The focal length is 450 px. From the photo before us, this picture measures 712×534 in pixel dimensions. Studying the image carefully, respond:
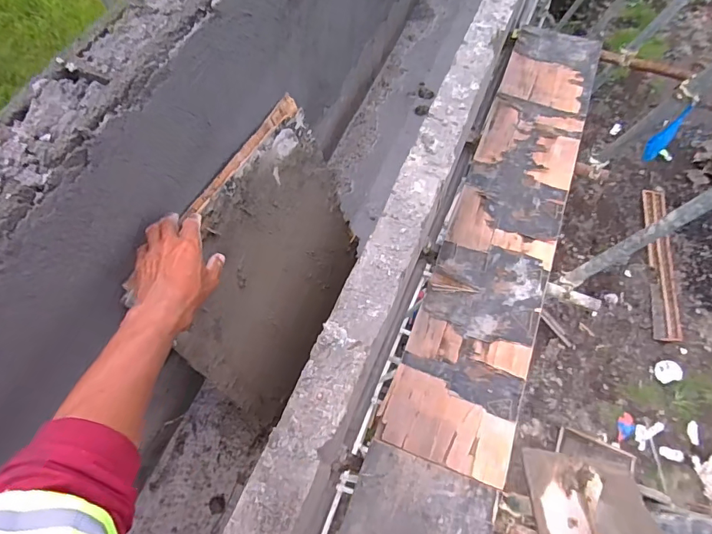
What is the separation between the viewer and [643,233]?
4.293 ft

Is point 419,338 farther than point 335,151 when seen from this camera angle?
Yes

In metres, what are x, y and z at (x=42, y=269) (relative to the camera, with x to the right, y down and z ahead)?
(-0.331, 0.003, 0.474)

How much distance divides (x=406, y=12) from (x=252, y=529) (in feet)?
4.940

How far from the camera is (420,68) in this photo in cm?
149.2

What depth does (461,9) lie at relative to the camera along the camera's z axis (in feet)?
5.239

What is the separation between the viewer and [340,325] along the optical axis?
2.650 ft

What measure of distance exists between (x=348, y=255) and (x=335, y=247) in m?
0.053

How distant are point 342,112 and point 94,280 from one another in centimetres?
89.4

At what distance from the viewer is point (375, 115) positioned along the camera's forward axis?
139.4 cm

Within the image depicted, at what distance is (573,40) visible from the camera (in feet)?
6.944

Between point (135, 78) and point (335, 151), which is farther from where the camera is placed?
point (335, 151)

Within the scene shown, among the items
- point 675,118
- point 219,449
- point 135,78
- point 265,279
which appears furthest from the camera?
point 675,118

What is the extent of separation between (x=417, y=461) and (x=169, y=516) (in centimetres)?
69.6

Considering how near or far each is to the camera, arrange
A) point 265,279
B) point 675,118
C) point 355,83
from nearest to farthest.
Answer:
point 265,279 < point 355,83 < point 675,118

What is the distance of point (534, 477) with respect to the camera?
637 mm

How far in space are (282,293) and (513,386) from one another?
0.873 meters

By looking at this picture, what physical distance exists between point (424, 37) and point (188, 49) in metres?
1.209

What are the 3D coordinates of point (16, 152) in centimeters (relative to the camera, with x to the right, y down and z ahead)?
(-34.6, -11.7, 45.7)

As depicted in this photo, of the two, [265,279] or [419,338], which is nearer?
[265,279]

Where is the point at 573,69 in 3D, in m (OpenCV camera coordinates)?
(0.981, -0.893, 2.029)

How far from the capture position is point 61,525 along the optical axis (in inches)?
11.87

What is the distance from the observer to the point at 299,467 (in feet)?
2.293
